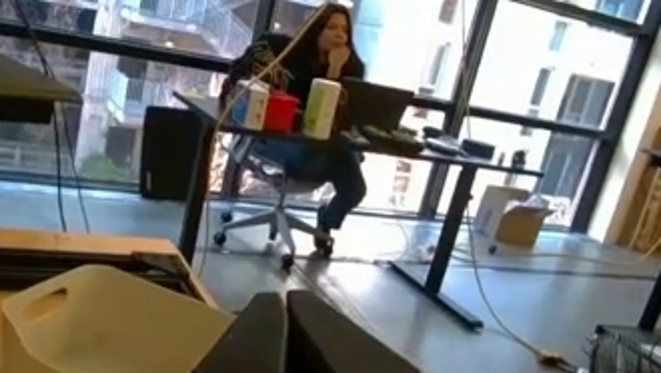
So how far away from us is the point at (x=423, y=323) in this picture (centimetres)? about 310.9 centimetres
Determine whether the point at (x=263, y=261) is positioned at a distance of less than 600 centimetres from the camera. yes
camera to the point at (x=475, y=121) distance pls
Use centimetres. about 458.2 centimetres
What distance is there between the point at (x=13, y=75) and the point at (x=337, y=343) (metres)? about 1.277 metres
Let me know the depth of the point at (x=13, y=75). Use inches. about 46.4 inches
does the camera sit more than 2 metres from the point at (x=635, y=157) yes
